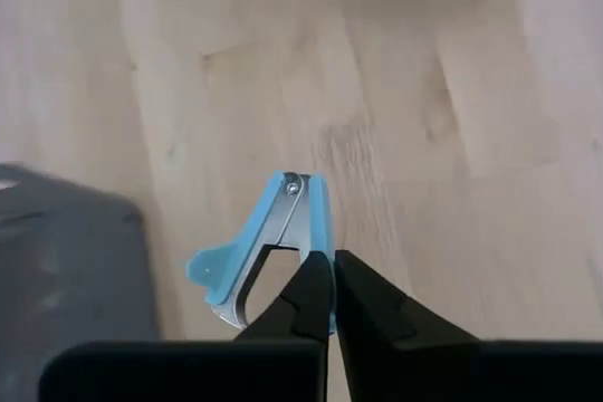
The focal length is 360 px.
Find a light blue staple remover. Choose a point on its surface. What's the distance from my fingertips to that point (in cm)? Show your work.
Where the fingertips would meet: pixel (328, 265), depth ≈ 10.9 cm
Light blue staple remover: pixel (287, 223), depth ≈ 11.7 cm
Ahead = object depth - fingertip depth = 11.7 - 10.9 = 0.8 cm
Right of the fingertips ≈ -1.2 cm
Down from the fingertips ≈ -1.2 cm
Distance = √(ahead² + right² + down²) = √(0.8² + (-1.2)² + (-1.2)²) = 1.9 cm
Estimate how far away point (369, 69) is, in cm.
20.9
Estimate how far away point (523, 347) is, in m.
0.04
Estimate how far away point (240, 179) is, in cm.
21.8
